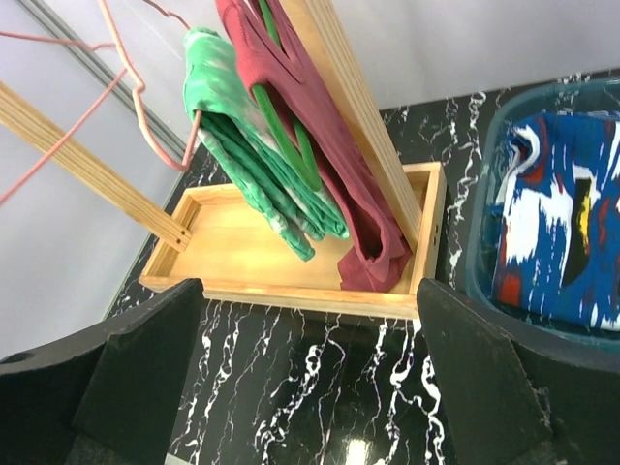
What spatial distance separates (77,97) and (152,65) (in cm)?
18.7

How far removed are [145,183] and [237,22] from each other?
900 millimetres

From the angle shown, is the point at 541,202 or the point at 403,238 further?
the point at 403,238

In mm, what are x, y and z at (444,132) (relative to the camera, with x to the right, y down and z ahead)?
(233, -187, 676)

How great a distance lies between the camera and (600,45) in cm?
56.8

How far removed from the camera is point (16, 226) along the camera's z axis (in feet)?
2.50

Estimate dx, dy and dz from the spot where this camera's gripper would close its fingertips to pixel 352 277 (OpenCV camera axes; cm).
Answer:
(5.9, 4.2, 42.2)

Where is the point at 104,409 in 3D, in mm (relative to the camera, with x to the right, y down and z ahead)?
(-45, 37, 80)

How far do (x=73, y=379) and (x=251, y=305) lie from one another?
0.61 m

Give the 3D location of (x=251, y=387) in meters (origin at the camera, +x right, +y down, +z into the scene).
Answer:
(-0.096, 0.230, 0.578)

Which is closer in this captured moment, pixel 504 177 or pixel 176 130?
pixel 504 177

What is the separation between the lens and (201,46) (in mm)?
440

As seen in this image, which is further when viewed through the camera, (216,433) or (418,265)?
(216,433)

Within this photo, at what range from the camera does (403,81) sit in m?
0.72

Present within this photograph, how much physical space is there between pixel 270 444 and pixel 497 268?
377 mm

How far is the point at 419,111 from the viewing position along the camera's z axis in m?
0.73

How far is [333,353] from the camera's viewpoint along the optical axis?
54.7cm

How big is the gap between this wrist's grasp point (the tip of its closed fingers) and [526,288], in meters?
0.37

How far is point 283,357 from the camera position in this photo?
580mm

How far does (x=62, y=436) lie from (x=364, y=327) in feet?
1.65

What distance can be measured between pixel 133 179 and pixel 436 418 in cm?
88.9

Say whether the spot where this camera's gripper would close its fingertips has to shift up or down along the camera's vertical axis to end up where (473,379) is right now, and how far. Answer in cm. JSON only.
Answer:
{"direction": "down", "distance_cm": 1.8}

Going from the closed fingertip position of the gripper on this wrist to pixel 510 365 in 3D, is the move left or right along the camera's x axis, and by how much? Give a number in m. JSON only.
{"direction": "right", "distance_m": 0.043}

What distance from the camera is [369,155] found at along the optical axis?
0.39 meters

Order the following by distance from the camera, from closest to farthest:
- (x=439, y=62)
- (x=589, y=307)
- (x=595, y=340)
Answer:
(x=595, y=340), (x=589, y=307), (x=439, y=62)

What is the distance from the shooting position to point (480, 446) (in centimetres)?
9.4

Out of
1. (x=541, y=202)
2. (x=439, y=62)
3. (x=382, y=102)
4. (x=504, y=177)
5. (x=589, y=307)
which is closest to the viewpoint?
(x=589, y=307)
